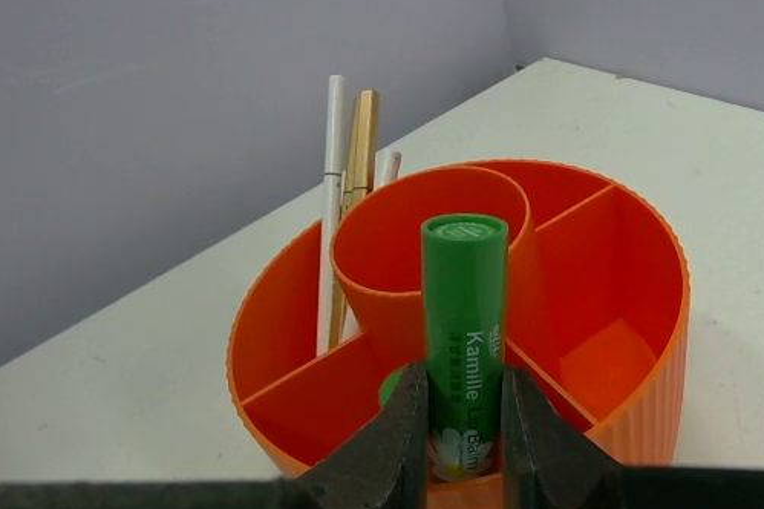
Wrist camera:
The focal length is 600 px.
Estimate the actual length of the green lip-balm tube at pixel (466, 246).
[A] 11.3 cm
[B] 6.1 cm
B
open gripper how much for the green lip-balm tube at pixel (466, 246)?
1.6 cm
